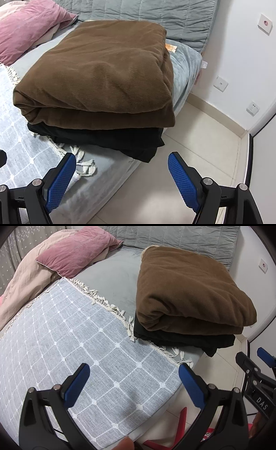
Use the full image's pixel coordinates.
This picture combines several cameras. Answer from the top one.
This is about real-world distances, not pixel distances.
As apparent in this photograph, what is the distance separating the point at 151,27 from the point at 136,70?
183 millimetres

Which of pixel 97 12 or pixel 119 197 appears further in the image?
pixel 97 12

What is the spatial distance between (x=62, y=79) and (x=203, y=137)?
85.2 centimetres

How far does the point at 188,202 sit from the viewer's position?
0.07m

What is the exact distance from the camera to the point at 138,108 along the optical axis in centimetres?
13.9

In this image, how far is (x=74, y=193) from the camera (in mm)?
195

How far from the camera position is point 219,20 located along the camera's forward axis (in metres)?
0.54

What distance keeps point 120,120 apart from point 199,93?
33.53 inches

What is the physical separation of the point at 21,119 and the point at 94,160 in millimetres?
239

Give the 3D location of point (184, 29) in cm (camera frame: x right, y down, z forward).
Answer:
(24.7, -41.5, 58.7)

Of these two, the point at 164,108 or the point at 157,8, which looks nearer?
the point at 164,108

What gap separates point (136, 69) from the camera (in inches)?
5.17

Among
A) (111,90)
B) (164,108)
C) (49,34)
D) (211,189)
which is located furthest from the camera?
(49,34)

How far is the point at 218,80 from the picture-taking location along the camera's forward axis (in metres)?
0.77

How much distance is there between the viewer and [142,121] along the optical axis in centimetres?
18.4

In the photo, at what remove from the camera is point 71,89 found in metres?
0.14

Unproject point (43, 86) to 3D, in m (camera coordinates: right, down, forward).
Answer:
(-0.115, -0.033, 0.139)
